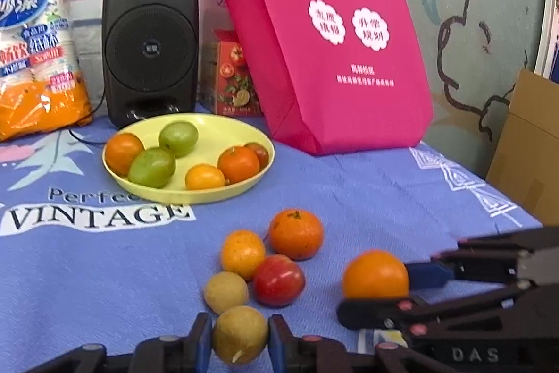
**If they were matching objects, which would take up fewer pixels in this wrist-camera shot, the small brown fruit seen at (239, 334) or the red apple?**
the red apple

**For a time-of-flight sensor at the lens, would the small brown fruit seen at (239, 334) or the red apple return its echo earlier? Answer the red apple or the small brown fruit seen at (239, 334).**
the small brown fruit

